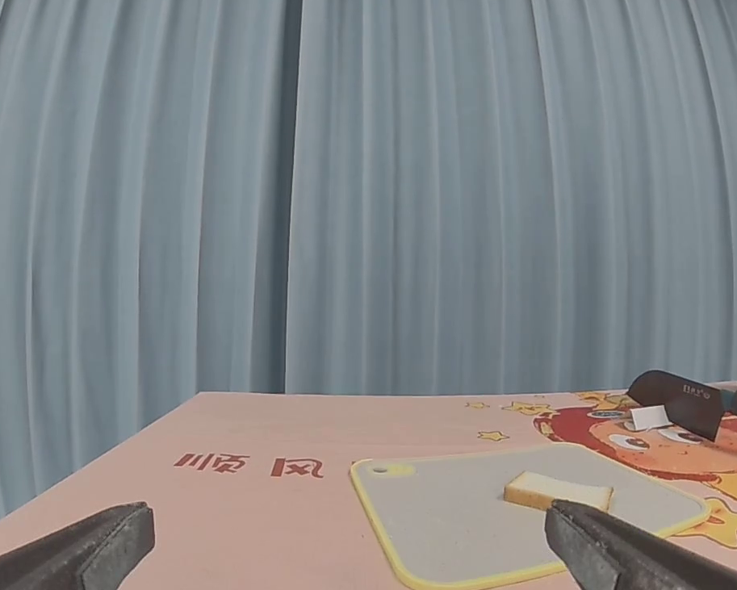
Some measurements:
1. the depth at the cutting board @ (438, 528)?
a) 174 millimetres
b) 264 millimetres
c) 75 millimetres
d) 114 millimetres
b) 264 millimetres
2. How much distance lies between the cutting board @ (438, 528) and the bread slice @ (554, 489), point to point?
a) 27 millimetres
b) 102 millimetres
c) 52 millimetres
b) 102 millimetres
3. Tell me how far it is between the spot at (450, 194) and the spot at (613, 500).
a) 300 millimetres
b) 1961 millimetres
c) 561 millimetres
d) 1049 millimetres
d) 1049 millimetres
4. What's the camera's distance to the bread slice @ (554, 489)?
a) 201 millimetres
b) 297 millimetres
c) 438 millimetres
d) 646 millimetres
b) 297 millimetres
